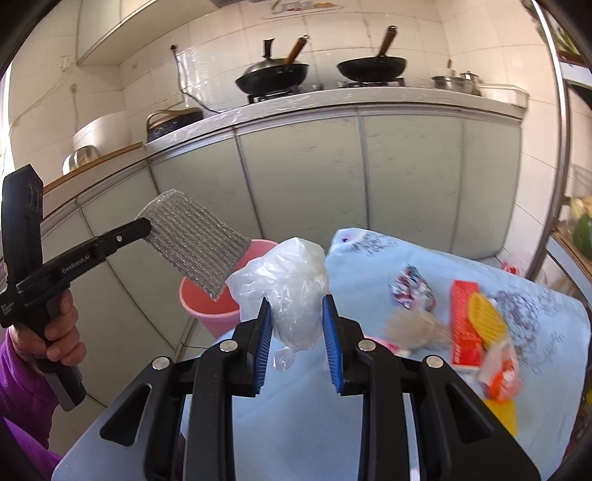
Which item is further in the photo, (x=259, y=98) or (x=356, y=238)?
(x=259, y=98)

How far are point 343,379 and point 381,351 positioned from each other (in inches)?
0.74

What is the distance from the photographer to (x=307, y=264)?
0.420 feet

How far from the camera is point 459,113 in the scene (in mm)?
546

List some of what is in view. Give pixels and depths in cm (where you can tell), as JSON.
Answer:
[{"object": "red box", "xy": [462, 326], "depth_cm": 21.0}, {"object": "blue tablecloth", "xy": [370, 259], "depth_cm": 38.3}, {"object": "crumpled clear plastic bag", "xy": [292, 285]}, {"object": "bucket", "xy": [209, 303]}]

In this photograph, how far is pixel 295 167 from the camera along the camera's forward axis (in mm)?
717

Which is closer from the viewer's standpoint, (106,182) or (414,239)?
(106,182)

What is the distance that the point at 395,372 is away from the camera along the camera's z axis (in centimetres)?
6.3

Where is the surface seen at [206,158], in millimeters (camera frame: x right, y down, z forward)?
(-315, -298, 706)

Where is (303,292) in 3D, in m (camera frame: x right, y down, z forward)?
(0.003, 0.025, 0.118)

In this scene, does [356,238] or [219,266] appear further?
[356,238]

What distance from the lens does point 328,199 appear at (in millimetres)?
772

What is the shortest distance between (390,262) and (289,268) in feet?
0.941

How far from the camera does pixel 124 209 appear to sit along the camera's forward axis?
596 millimetres

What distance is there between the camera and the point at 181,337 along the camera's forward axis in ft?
2.687

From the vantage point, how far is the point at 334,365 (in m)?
0.078

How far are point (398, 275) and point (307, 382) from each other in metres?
0.215

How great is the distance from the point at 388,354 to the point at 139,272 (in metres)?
0.819
